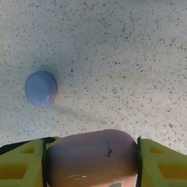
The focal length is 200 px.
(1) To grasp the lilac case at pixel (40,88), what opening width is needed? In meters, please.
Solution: Roughly 0.047 meters.
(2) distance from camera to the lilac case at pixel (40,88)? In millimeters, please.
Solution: Roughly 273 millimeters.
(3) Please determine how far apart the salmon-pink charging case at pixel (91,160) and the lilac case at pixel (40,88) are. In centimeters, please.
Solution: Roughly 20.8 centimeters.
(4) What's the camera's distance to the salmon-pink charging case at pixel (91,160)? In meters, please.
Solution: Roughly 0.077 meters.
